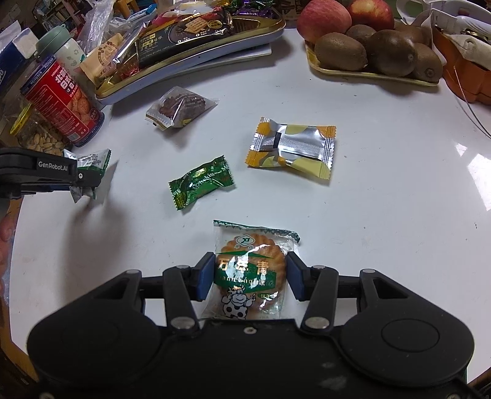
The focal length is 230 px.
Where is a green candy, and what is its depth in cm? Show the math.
Location: (214, 175)
Endpoints: (172, 196), (228, 169)
Size in pixels = sqrt((228 - 172)^2 + (196 - 169)^2) = 62 px
True size: about 5.9 cm
Distance from the camera = focal length * true size / size in pixels = 230 * 5.9 / 62 = 21.9 cm
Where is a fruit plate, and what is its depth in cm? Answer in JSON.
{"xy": [312, 60], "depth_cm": 24.9}
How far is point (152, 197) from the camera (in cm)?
22.2
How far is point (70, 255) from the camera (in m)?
0.217
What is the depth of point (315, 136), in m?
0.192
